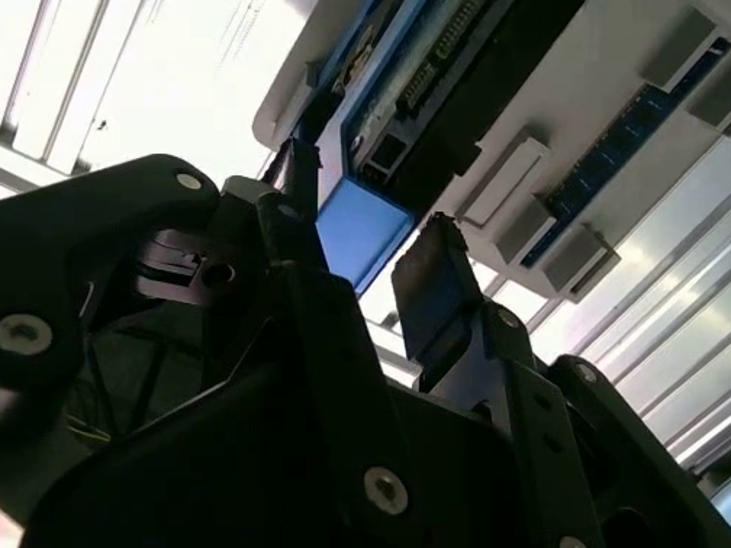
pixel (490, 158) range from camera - 0.299 meters
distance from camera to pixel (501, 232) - 0.322 meters
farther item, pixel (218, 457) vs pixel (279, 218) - pixel (279, 218)
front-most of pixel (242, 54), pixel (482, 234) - pixel (242, 54)
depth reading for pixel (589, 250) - 0.317 meters
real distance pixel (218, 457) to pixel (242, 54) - 0.244 meters
